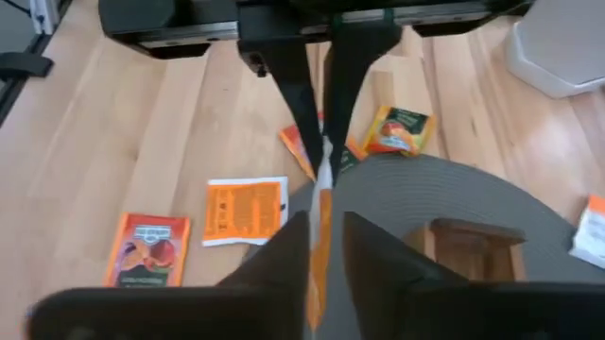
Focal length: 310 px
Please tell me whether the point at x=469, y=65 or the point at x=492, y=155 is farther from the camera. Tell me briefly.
The point at x=469, y=65 is deeper.

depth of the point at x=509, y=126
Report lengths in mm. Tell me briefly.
It's roughly 357 mm from the lens.

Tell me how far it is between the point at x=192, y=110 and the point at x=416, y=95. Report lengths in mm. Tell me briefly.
Close to 263 mm.

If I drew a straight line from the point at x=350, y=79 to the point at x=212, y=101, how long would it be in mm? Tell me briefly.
Roughly 240 mm.

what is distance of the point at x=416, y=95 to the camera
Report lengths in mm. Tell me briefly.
Depth: 368 mm.

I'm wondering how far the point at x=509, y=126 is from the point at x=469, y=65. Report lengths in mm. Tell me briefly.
Just about 98 mm.

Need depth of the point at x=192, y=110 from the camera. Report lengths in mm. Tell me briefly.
Roughly 340 mm from the viewpoint.

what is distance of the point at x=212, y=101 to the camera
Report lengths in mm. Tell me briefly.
I'd say 347 mm.

